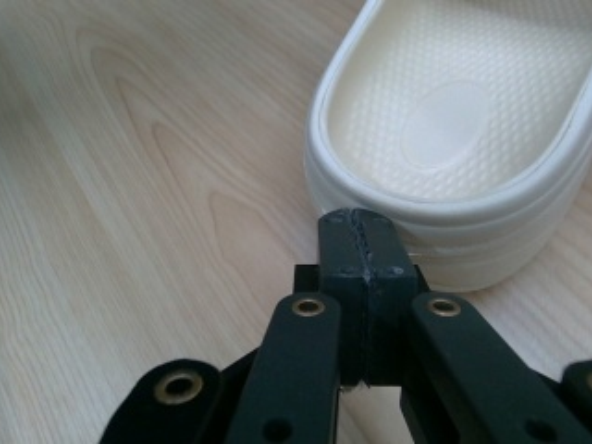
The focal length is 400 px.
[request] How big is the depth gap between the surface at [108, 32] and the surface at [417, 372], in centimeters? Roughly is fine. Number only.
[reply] 19
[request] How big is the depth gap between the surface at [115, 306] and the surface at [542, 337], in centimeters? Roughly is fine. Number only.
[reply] 4
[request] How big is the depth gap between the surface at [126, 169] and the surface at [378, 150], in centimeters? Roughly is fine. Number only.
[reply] 6
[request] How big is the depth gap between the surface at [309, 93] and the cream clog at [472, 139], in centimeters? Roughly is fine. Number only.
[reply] 6
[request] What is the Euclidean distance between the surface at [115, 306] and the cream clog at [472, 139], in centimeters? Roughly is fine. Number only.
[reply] 15
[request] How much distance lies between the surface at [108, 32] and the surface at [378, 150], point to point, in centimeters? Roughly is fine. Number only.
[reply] 21
